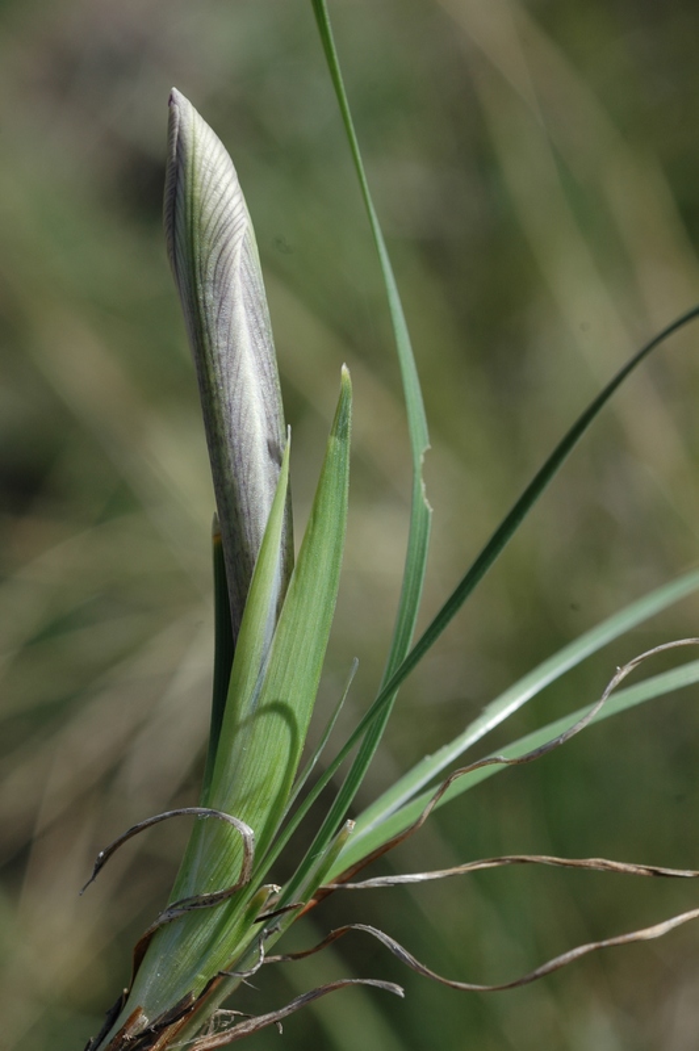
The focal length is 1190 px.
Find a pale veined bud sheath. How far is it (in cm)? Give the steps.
Pixel: (227, 340)
Endpoints: (176, 92), (235, 636)
Span in the image = √((235 - 176)² + (636 - 92)²) = 547 px
Real span ≈ 4.6 cm
Distance from the camera = focal length · real span / span in the image = 1190 · 4.6 / 547 = 10.0 cm
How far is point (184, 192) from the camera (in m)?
0.098
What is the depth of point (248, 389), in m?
0.101
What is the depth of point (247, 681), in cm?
10.3
